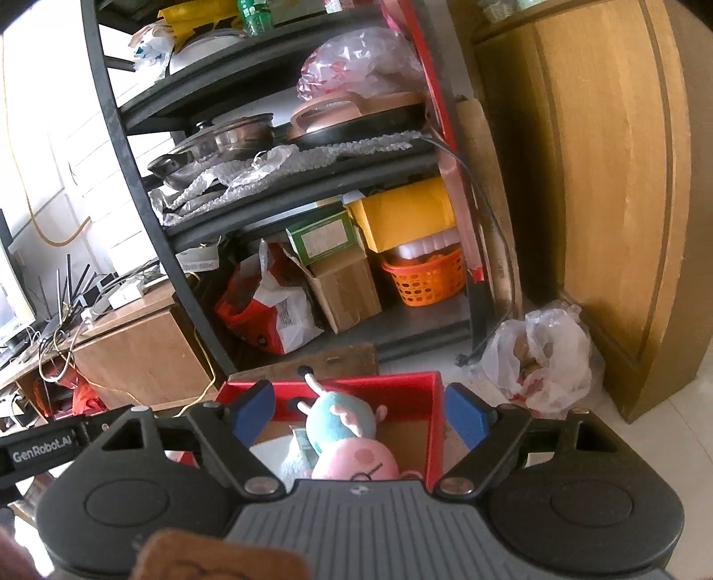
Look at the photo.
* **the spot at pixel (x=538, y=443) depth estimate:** 0.077 metres
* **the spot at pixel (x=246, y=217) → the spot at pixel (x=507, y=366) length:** 0.529 metres
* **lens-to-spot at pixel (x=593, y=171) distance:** 0.435 metres
